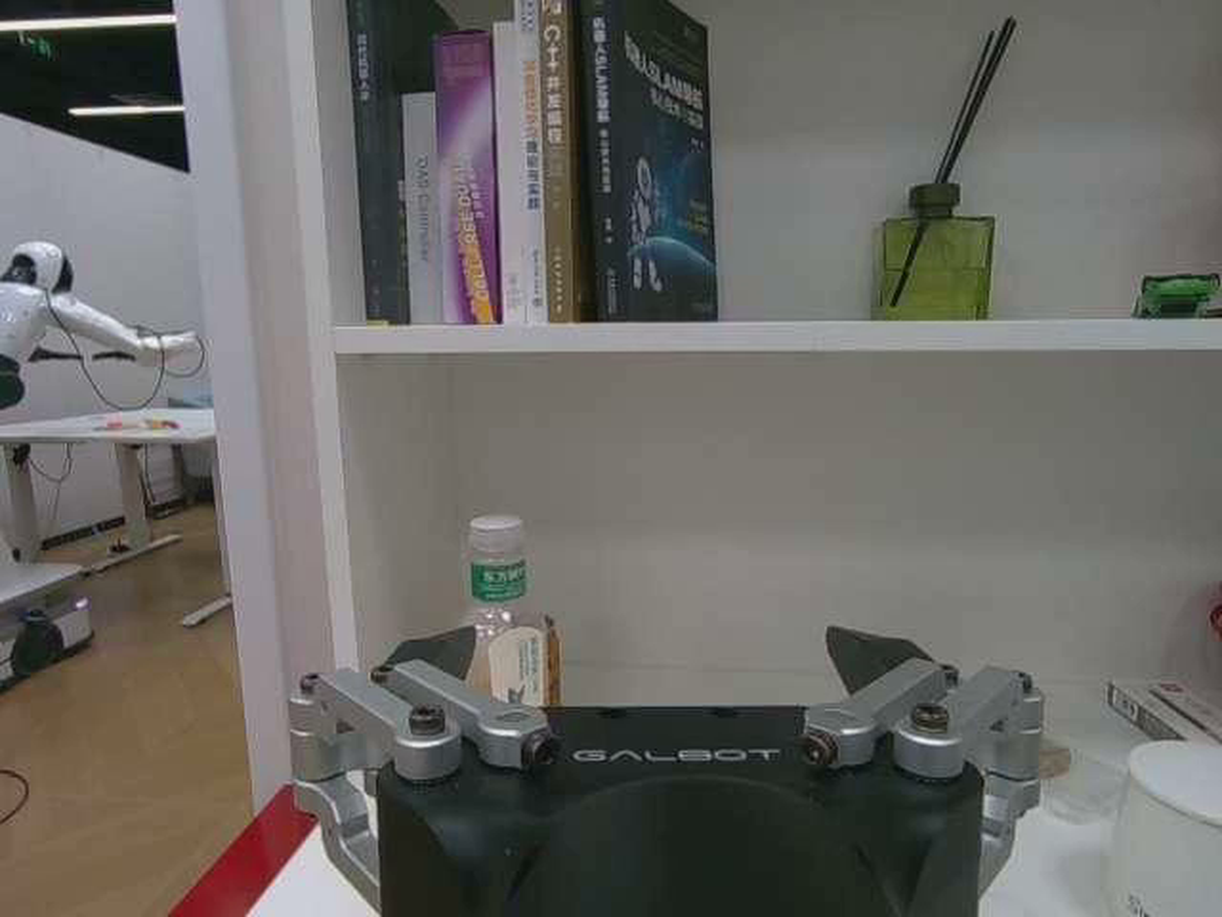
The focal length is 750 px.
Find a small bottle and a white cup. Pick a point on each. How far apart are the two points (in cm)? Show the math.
Small bottle: pixel (936, 249), depth ≈ 63.8 cm
White cup: pixel (1165, 870), depth ≈ 39.8 cm
Offset in the image plane ≈ 40.2 cm
Depth offset = 63.8 - 39.8 = 24.0 cm
Distance = √(offset in the image plane² + depth offset²) = √(40.2² + 24.0²) = 46.8 cm
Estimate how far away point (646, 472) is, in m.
0.74
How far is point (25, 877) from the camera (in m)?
1.57
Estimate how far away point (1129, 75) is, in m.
0.63
